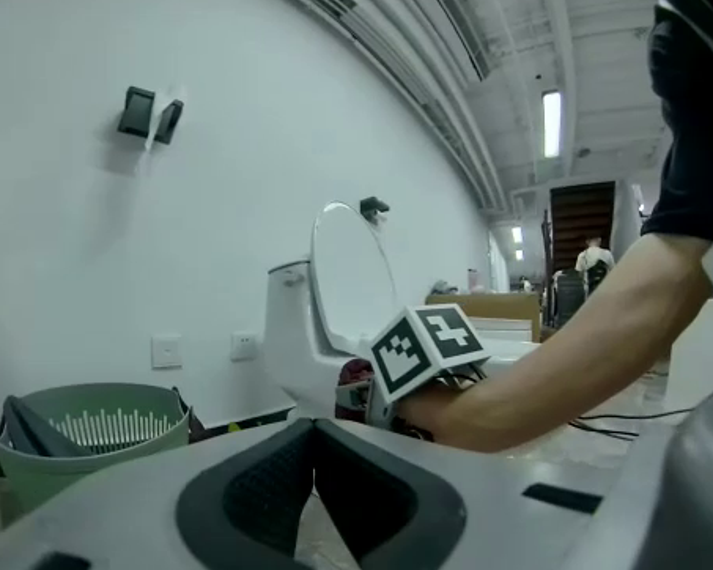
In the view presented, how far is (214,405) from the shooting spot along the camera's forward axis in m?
0.62

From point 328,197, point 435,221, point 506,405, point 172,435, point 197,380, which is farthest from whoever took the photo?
point 435,221

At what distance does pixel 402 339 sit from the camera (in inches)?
8.18

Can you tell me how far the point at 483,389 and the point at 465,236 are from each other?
3379 millimetres

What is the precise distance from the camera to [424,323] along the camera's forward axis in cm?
20.4

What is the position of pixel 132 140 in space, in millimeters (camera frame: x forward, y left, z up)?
(469, 641, 461)

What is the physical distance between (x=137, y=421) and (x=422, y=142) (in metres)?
2.86

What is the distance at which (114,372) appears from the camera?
40.7 cm

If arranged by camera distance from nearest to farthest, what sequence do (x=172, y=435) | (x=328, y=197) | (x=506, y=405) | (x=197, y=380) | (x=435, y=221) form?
(x=506, y=405) < (x=172, y=435) < (x=197, y=380) < (x=328, y=197) < (x=435, y=221)

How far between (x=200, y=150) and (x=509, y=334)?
1.47 meters

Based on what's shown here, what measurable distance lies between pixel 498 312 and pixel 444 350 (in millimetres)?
1682

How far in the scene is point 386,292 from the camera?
772 millimetres

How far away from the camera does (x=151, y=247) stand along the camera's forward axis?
522 millimetres

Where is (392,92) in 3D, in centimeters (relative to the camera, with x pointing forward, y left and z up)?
(192.7, -39.5, 178.0)

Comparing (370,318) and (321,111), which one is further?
(321,111)

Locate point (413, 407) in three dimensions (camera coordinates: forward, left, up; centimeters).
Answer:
(19.3, -5.2, -10.5)

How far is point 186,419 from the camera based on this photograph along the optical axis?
0.928 feet

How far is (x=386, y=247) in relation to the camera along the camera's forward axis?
1.51 metres

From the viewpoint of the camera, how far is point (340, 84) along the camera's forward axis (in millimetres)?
1311

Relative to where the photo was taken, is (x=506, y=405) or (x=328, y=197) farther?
(x=328, y=197)

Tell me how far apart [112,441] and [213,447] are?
1.969 feet

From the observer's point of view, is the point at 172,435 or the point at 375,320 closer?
the point at 172,435

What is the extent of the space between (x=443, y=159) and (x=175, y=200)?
2.99 meters
